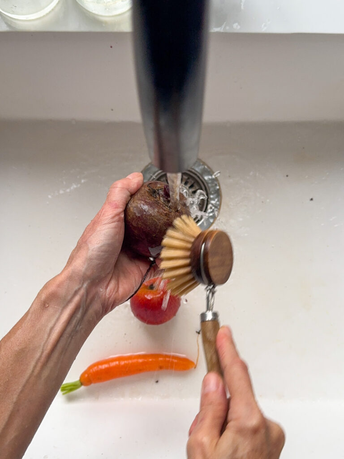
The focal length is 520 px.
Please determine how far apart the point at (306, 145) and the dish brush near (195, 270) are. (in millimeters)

I'd say 330mm.

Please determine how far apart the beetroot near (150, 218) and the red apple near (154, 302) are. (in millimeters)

I'd say 128mm.

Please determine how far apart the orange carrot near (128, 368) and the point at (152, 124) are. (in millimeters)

I'd say 379mm.

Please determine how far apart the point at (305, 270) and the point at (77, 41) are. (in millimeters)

I'd say 422mm.

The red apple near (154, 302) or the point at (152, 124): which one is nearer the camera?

That would be the point at (152, 124).

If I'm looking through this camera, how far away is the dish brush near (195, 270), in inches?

I'd say 20.7in.

